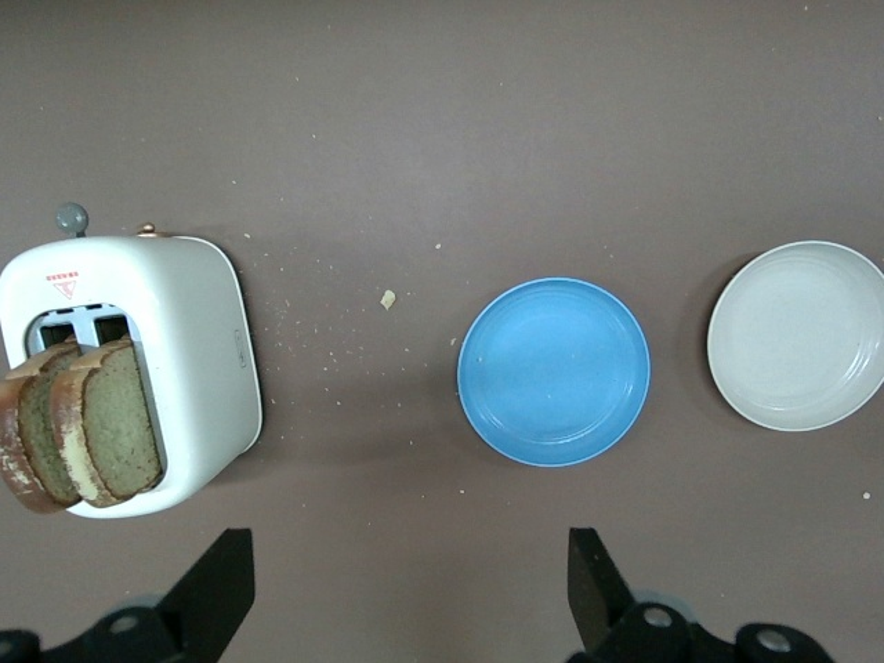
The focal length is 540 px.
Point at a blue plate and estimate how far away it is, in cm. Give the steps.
Position in the image: (554, 366)
Endpoints: (467, 415), (640, 329)
Apparent size = sqrt((640 - 467)^2 + (415 - 329)^2) = 193 px
Physical size ≈ 19.8 cm
Depth = focal length * physical size / apparent size = 540 * 19.8 / 193 = 55.4 cm
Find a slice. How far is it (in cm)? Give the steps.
Position in the image: (105, 441)
Endpoints: (85, 355), (120, 501)
Apparent size = sqrt((120 - 85)^2 + (501 - 355)^2) = 150 px
Physical size ≈ 10.5 cm
Depth = focal length * physical size / apparent size = 540 * 10.5 / 150 = 37.8 cm
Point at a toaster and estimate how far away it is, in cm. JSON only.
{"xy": [152, 286], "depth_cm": 40.1}
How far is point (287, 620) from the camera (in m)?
0.61
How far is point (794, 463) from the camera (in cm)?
58.9
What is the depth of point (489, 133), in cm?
53.6
